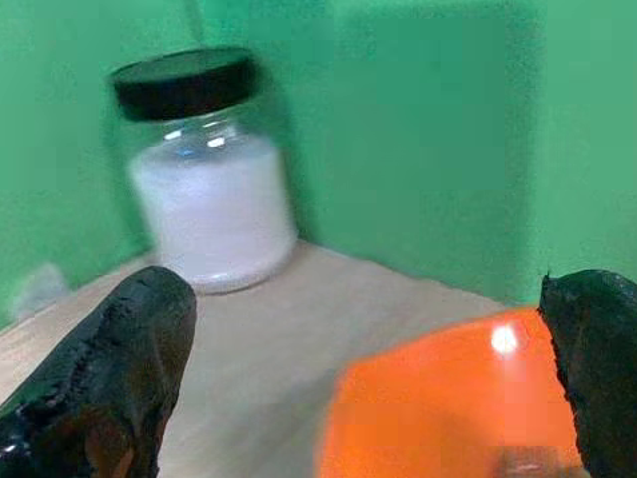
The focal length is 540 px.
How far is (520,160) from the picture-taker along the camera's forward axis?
282 mm

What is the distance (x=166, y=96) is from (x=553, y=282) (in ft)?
0.889

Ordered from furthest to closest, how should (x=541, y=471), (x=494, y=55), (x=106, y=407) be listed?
(x=494, y=55)
(x=541, y=471)
(x=106, y=407)

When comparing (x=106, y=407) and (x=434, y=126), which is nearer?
(x=106, y=407)

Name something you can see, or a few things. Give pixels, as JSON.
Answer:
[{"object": "bowl", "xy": [441, 441]}]

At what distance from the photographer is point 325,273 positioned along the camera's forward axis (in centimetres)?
38.7

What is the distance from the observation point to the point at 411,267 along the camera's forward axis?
0.366 m

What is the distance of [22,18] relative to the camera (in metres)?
0.344

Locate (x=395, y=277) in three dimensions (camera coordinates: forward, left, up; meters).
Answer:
(0.371, -0.054, -0.026)

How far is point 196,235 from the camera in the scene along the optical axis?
36.4 centimetres

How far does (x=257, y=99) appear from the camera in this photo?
35.6 centimetres

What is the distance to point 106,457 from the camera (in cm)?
6.6

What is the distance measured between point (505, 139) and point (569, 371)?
8.52 inches

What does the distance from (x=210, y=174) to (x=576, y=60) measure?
0.217 m

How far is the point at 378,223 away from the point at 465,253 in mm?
65

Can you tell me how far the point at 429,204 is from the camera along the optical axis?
1.094ft

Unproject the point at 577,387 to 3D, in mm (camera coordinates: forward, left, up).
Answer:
(86, -42, -24)

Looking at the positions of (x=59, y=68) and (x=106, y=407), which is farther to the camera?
(x=59, y=68)
